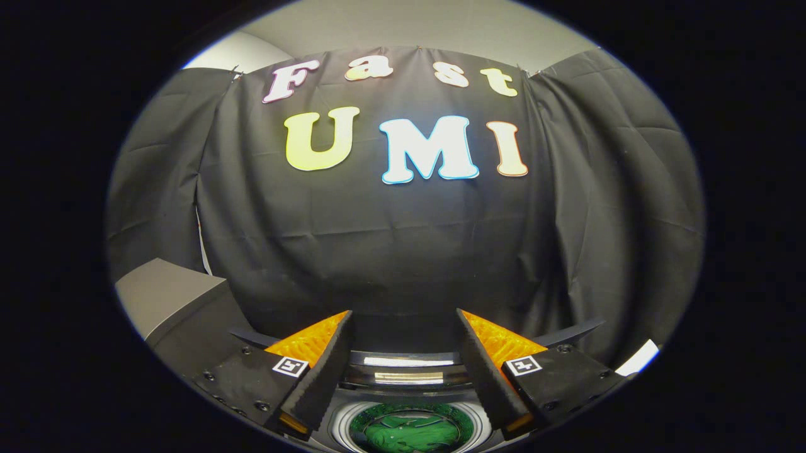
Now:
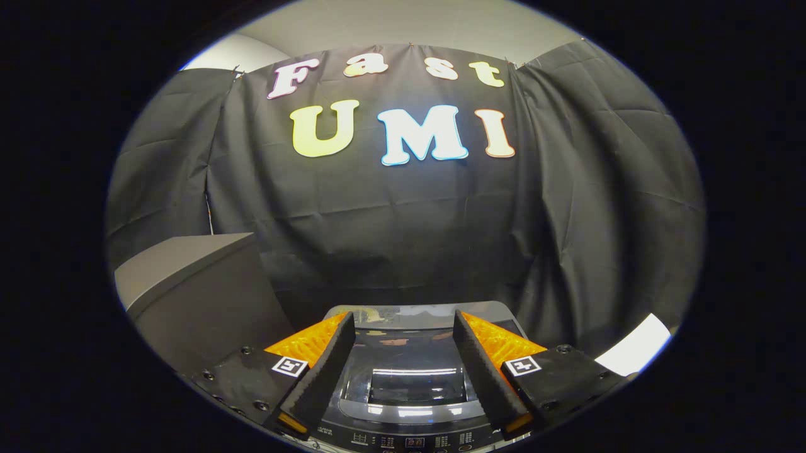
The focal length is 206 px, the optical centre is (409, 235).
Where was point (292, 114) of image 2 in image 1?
[287, 121]
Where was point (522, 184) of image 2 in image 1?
[534, 205]
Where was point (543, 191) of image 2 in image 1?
[556, 215]
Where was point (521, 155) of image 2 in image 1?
[534, 172]
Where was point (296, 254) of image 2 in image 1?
[289, 275]
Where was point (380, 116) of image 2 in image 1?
[383, 126]
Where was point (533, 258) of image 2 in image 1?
[539, 282]
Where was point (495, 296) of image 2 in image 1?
[498, 318]
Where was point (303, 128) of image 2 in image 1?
[298, 137]
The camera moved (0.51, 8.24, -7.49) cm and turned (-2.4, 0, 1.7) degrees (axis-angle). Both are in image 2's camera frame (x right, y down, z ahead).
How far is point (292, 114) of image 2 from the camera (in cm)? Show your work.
In image 1: (287, 121)
Lens distortion: too large to triangulate
Depth ≈ 72.1 cm
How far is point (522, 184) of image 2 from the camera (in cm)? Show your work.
In image 1: (534, 205)
Lens distortion: too large to triangulate
Depth ≈ 85.0 cm
